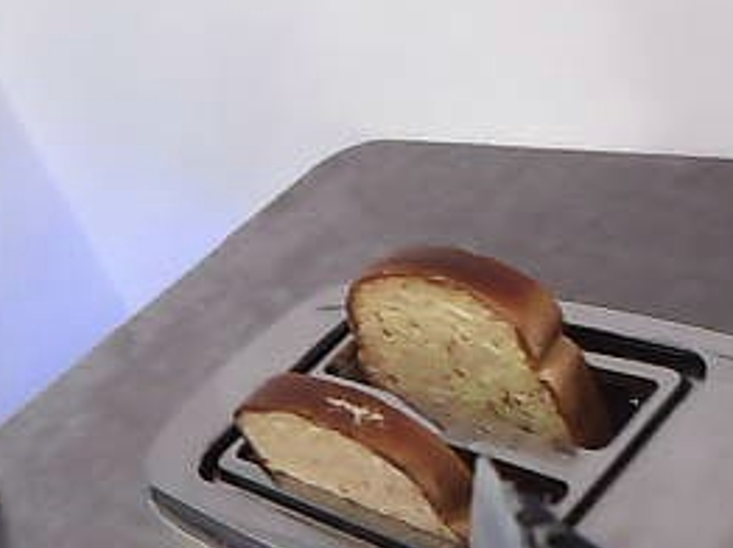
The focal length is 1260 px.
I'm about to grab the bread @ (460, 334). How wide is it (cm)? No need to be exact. 7 cm or so.
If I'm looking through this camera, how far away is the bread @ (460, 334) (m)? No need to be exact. Depth: 0.47 m.
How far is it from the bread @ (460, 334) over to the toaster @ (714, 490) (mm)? About 116 mm.
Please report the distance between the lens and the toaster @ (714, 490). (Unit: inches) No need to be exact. Somewhere near 15 in.
